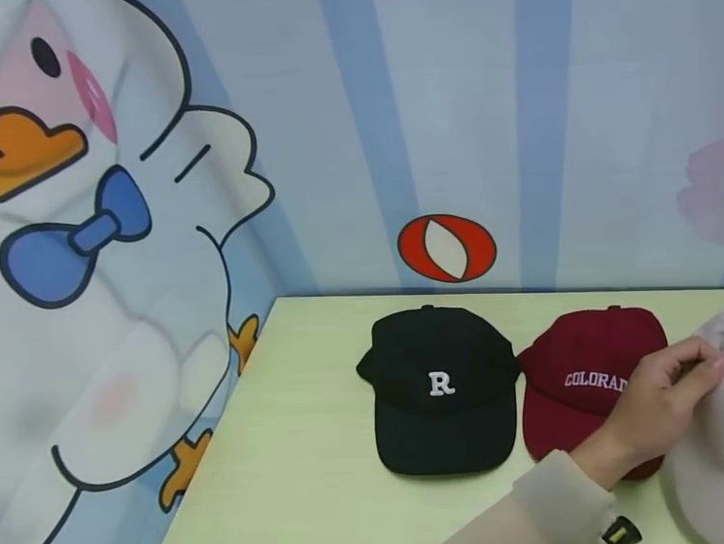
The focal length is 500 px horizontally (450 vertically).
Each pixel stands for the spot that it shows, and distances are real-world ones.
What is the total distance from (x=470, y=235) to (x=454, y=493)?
0.364 m

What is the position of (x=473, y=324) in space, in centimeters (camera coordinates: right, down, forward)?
(13.8, 7.2, 61.2)

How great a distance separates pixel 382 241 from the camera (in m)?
0.730

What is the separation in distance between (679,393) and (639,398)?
3.1 cm

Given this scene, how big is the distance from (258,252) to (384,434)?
1.136ft

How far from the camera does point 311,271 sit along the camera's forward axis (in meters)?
0.795

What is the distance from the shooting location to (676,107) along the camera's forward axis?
19.41 inches

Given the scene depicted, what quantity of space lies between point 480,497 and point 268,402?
0.985ft

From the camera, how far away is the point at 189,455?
2.031ft

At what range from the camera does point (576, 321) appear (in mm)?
578

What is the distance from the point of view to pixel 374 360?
0.649 meters

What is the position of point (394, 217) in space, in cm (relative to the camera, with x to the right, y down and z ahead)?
(4.5, -8.2, 69.1)

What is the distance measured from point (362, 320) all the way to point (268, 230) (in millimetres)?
196

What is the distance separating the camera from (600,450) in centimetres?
36.8

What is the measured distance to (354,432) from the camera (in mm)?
612

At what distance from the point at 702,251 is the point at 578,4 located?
0.393 metres

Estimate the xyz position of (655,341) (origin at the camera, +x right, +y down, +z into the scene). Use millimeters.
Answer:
(327, 86, 512)

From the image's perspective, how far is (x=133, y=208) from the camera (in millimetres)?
520
